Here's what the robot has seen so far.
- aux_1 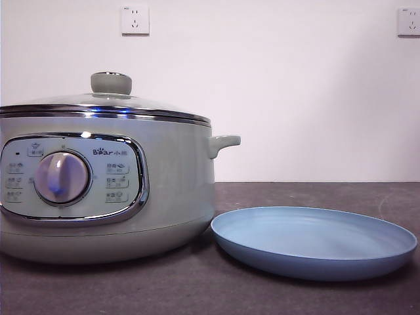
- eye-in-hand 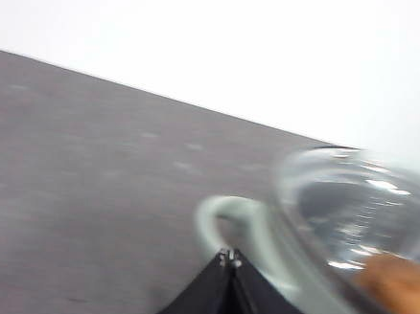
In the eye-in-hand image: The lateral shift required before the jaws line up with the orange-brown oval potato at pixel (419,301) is 4.8 inches to the right.
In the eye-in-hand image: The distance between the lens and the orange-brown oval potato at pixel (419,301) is 11.2 inches.
